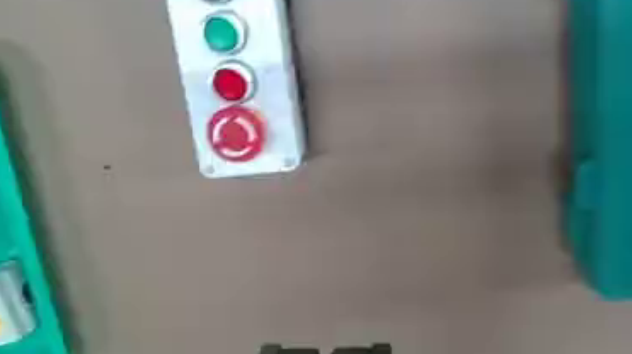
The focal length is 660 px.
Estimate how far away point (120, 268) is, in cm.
57.6
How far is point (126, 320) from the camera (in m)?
0.595
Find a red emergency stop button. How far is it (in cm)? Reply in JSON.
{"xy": [230, 135], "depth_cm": 44.1}
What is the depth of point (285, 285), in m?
0.574
